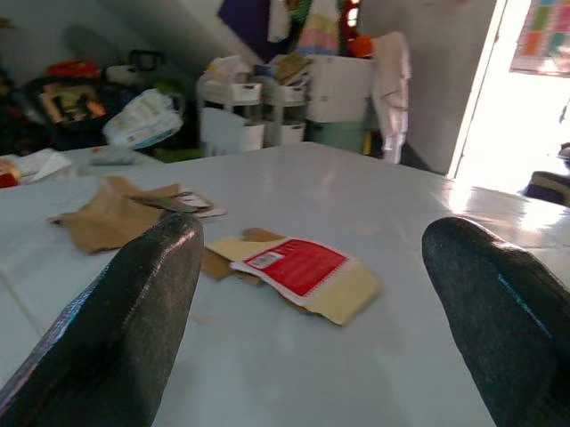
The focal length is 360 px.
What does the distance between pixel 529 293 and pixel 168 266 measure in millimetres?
69

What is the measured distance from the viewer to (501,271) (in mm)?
71

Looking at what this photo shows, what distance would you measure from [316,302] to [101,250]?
0.729ft

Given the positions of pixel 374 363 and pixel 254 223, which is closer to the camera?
pixel 374 363

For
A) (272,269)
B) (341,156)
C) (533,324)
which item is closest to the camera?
(533,324)

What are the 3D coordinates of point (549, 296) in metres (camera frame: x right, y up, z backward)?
(0.047, -0.016, -0.064)

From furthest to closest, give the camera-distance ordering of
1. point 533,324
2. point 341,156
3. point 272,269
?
point 341,156, point 272,269, point 533,324

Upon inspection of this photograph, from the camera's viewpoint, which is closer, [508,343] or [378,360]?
[508,343]

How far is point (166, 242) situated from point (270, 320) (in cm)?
22.5

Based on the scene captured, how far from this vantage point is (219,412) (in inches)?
8.20

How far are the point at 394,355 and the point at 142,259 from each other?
240 mm

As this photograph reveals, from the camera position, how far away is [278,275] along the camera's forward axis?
0.326 meters

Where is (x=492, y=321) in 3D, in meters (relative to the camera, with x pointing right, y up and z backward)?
(0.042, -0.023, -0.072)

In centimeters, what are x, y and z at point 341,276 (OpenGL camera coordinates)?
(5.2, -6.2, -33.0)

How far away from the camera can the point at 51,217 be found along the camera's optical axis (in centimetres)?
42.1

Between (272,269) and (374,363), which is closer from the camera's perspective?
(374,363)

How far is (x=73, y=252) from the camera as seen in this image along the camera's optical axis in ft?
1.175

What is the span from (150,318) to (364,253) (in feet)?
1.201

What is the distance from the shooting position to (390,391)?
231mm

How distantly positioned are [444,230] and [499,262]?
22 mm

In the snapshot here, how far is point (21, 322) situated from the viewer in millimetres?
266

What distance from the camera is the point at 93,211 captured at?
1.351 ft

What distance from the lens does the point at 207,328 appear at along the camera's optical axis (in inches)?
10.70
